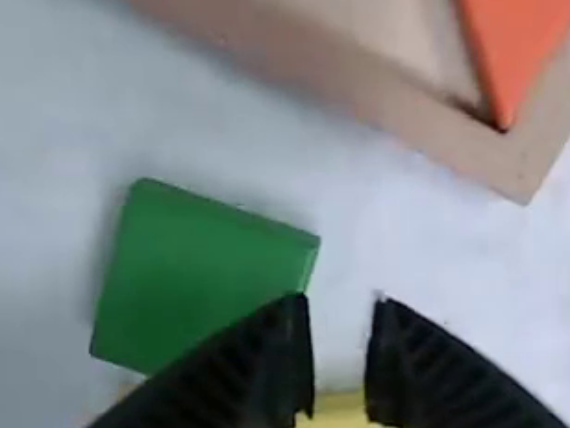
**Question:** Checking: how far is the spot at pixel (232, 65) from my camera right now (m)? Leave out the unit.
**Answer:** 0.153

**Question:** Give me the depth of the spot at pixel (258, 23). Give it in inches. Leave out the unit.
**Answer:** 5.7

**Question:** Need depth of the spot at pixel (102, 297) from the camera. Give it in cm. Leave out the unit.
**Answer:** 16.4

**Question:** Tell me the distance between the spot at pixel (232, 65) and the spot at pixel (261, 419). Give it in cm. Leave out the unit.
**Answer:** 6.8

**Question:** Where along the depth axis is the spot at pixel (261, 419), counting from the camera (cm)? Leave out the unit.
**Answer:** 11.3

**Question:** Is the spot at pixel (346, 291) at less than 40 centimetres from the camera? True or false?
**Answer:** true

